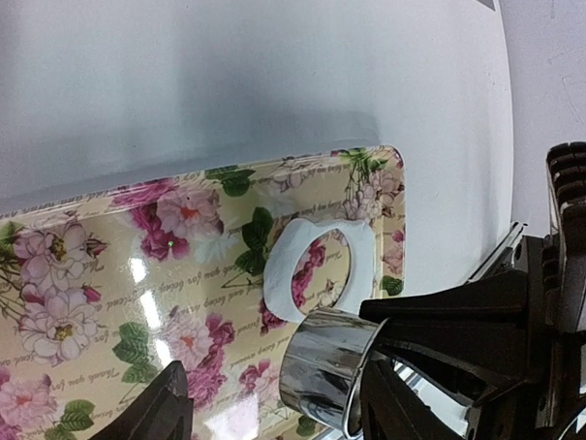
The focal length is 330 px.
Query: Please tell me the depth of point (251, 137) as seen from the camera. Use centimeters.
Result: 16.8
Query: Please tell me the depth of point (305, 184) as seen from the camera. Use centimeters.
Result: 19.3
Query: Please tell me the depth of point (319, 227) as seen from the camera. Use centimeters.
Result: 19.5
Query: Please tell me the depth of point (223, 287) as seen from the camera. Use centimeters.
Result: 16.5
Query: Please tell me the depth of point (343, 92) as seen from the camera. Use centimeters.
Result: 20.8
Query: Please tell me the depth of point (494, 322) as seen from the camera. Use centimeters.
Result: 11.9
